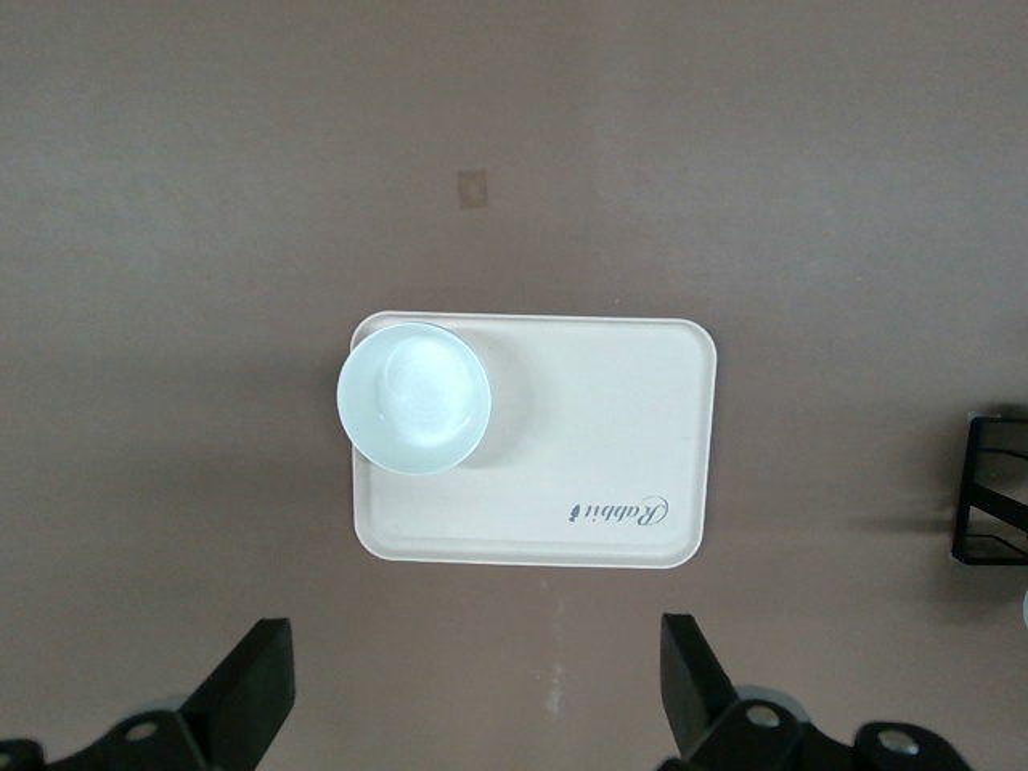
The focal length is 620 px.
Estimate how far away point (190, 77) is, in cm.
49.9
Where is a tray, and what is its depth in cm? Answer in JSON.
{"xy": [611, 418], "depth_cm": 54.1}
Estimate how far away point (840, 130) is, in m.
0.495
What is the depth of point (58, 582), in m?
0.584
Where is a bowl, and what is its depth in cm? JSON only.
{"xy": [416, 400], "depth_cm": 52.3}
